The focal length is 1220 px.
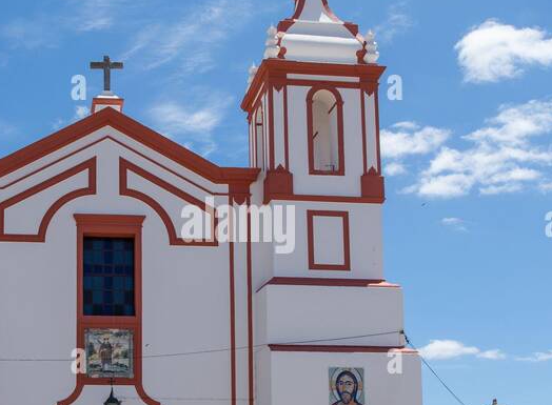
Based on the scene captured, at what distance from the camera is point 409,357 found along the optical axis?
25.0 m

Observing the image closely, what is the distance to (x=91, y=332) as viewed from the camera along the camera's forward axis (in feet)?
81.8

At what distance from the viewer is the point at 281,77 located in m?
26.7

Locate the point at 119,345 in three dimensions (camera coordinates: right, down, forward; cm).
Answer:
(-322, 294, 2497)

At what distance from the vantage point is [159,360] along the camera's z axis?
82.4 ft

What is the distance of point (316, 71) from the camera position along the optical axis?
88.2 feet

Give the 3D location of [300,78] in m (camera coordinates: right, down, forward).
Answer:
(0.53, -2.69, 26.81)

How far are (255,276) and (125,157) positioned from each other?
379 cm

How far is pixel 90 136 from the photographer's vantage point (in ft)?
86.2

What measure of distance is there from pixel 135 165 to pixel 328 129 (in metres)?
4.52

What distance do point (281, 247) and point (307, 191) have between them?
4.51 feet

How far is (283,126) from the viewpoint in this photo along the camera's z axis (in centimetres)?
2646

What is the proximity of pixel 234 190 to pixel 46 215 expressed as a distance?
4.14 metres

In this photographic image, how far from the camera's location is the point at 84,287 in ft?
83.3

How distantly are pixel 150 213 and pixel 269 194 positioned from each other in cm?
257

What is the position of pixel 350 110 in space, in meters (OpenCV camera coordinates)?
(1.61, -1.98, 26.87)

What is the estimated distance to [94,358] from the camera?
24.8m

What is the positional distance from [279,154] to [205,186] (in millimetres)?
1817
